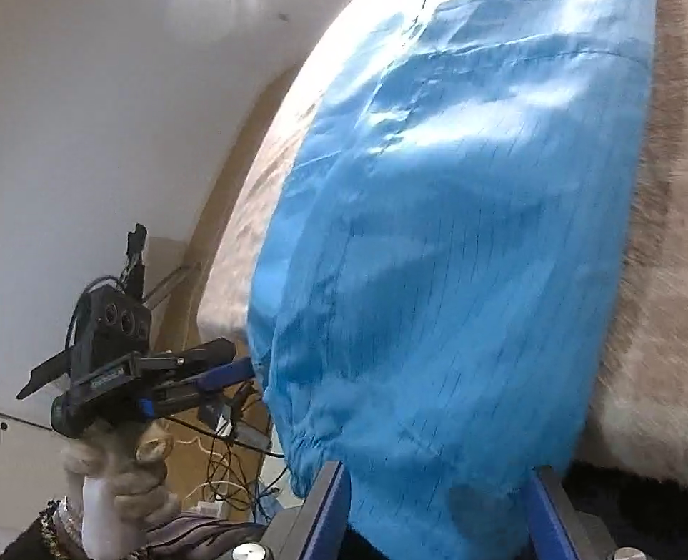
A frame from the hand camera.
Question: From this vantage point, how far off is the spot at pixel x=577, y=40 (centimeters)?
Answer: 13.2

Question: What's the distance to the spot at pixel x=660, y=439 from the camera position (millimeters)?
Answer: 95

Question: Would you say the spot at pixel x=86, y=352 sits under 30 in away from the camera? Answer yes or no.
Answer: yes

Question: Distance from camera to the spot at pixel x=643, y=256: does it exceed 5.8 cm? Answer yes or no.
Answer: yes

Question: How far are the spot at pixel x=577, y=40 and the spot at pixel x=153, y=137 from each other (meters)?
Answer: 2.829

